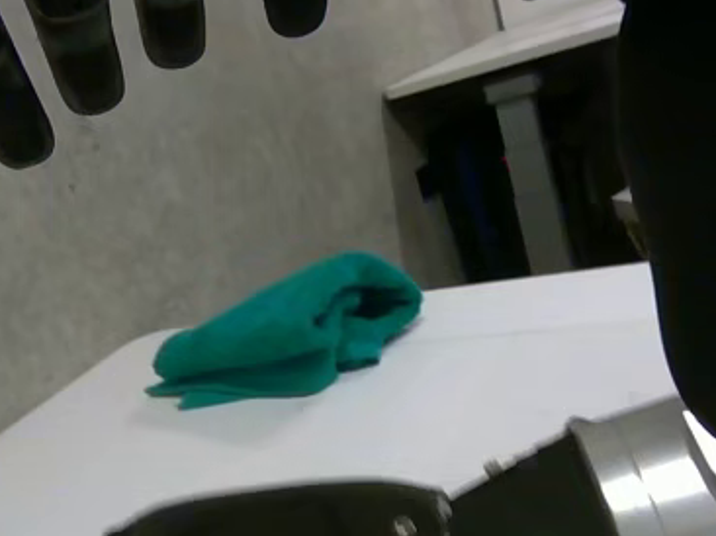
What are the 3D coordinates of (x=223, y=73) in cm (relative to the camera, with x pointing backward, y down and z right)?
(-127.0, -31.5, -21.9)

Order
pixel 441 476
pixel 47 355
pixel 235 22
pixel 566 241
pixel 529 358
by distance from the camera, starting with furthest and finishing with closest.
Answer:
pixel 566 241, pixel 235 22, pixel 47 355, pixel 529 358, pixel 441 476

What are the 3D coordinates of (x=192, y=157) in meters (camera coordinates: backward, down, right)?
(-1.167, -0.165, -0.250)

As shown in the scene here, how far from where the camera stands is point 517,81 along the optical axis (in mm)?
1674

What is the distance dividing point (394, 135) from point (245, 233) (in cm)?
68.4

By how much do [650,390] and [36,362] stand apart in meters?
0.664

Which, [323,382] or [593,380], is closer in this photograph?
[593,380]

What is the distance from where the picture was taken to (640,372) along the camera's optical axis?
0.525m

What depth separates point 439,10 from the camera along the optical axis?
2.164 m

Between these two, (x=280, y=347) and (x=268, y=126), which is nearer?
(x=280, y=347)

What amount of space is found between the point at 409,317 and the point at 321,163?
2.782ft

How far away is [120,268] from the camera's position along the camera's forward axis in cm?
100.0

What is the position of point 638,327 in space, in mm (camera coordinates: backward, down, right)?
(-588, 46, 212)

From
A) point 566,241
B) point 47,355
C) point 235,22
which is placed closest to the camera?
point 47,355

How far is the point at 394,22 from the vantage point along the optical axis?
6.230 ft

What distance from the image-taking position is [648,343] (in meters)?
0.561

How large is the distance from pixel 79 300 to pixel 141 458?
0.368 metres

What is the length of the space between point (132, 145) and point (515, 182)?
0.952 m

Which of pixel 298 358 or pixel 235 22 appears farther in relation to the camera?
pixel 235 22

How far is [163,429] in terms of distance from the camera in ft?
2.194

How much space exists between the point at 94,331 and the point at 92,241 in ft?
0.377

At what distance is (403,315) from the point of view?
70.9 cm

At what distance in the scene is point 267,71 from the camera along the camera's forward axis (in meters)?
1.386
